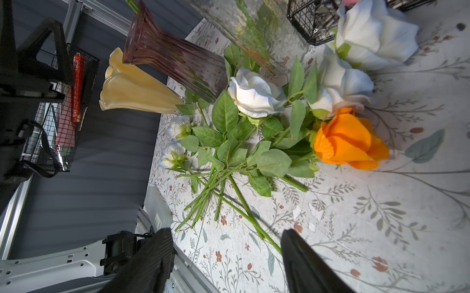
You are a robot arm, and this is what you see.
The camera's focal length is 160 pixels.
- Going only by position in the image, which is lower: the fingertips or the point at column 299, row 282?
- the point at column 299, row 282
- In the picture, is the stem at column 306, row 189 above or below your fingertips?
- above
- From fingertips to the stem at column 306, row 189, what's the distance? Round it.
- 6 inches
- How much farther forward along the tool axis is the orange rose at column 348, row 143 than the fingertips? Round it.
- 3 inches
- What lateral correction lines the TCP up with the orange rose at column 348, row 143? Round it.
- 4 inches right
